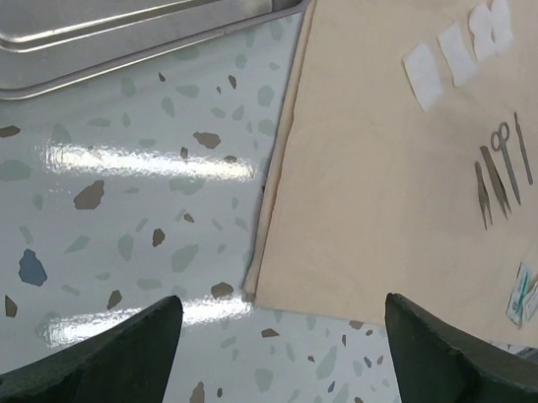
The metal tray located at (47, 43) lies ahead of the gripper tips, along the gripper axis, by fifteen centimetres.
In this image, the metal tray located at (47, 43) sits on the gripper's left.
